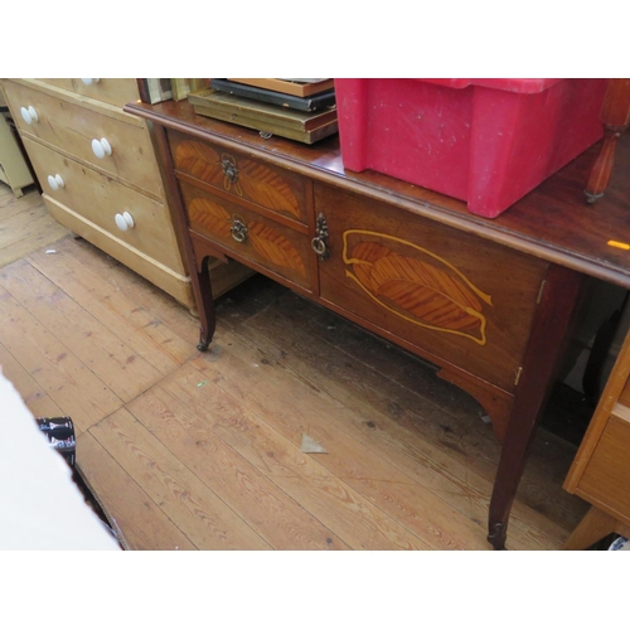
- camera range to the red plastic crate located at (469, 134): 1.4 m
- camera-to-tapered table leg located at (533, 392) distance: 1.6 m
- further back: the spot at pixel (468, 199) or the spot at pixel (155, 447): the spot at pixel (155, 447)
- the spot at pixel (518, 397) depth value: 1.6 m
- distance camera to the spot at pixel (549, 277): 1.5 m
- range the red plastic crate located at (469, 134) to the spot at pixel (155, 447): 1.3 m
